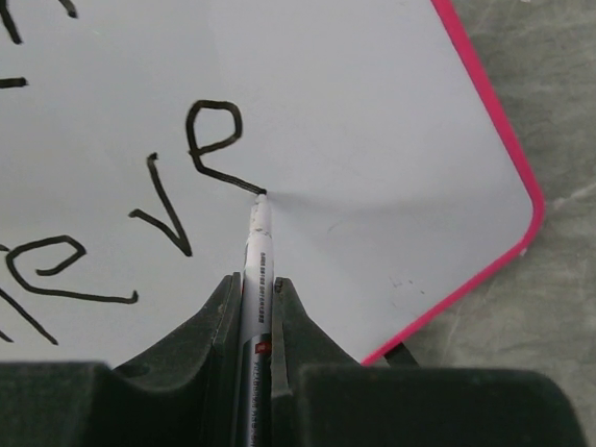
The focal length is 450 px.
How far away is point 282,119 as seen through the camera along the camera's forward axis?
6.43 inches

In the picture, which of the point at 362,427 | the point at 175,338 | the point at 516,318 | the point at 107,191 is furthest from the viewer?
the point at 516,318

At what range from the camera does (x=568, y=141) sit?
26.5 cm

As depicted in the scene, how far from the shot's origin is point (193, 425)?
6.6 cm

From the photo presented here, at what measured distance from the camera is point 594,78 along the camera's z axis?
10.51 inches

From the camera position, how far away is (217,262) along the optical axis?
18.7 cm

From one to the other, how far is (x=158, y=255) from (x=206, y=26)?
0.293ft

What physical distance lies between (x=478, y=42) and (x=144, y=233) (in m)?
0.237

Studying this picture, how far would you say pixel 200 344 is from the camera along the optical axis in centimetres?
8.7

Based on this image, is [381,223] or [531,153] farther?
[531,153]

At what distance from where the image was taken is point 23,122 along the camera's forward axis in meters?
0.149

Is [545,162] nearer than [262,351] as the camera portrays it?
No

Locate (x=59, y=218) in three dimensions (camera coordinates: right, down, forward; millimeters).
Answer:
(-91, -2, 167)

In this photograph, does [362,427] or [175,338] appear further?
[175,338]

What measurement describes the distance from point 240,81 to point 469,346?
198 mm

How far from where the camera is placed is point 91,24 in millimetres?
139

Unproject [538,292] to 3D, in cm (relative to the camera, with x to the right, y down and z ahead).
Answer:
(13.4, 3.8, 25.7)

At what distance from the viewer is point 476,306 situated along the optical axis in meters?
0.263

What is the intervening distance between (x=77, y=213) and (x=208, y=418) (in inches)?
4.68

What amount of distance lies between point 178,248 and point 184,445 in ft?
0.418

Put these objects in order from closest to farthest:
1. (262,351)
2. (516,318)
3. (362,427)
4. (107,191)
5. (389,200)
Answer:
1. (362,427)
2. (262,351)
3. (107,191)
4. (389,200)
5. (516,318)

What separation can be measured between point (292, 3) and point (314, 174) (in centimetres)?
6.1

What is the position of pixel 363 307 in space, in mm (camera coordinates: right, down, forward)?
(31, 41, 220)
